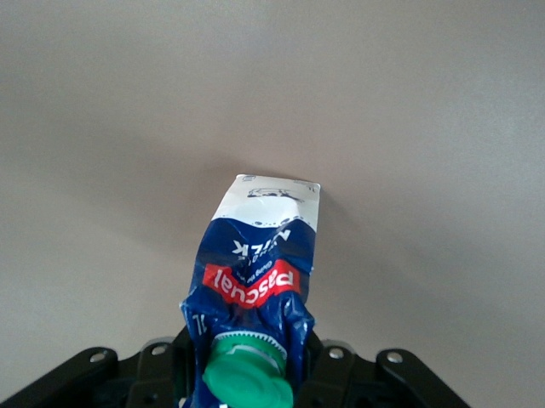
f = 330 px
Input: please estimate depth for the spot at (x=454, y=329)
a) 611 millimeters
b) 324 millimeters
Output: b) 324 millimeters
Input: distance camera the spot at (x=362, y=380)
a) 103 millimeters
b) 218 millimeters
Output: a) 103 millimeters
Input: the depth at the spot at (x=52, y=261)?
a) 210 millimeters
b) 945 millimeters
c) 347 millimeters
d) 573 millimeters
Output: c) 347 millimeters
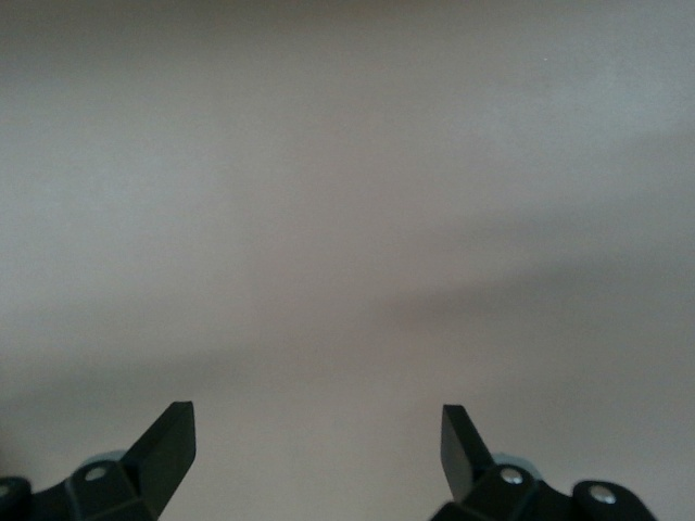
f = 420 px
Input: please estimate depth for the spot at (x=161, y=253)
a) 987 millimeters
b) 463 millimeters
Output: b) 463 millimeters
Input: distance camera the spot at (x=550, y=210)
a) 662 millimeters
b) 461 millimeters
Output: b) 461 millimeters
Input: the depth at the spot at (x=241, y=449)?
a) 867 millimeters
b) 1495 millimeters
c) 2578 millimeters
d) 503 millimeters
Output: d) 503 millimeters
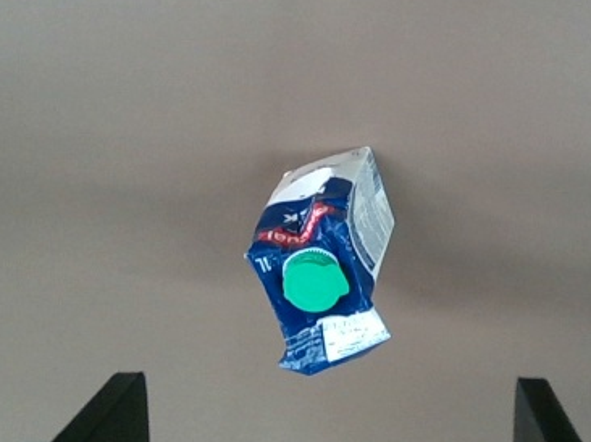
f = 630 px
Input: please estimate depth for the spot at (x=128, y=87)
a) 3608 millimeters
b) 983 millimeters
c) 513 millimeters
d) 1883 millimeters
Output: c) 513 millimeters
Input: distance camera the spot at (x=102, y=218)
a) 115 millimeters
b) 253 millimeters
c) 553 millimeters
Output: c) 553 millimeters
Input: the depth at the spot at (x=378, y=207)?
a) 1000 millimeters
b) 224 millimeters
c) 473 millimeters
d) 106 millimeters
Output: c) 473 millimeters
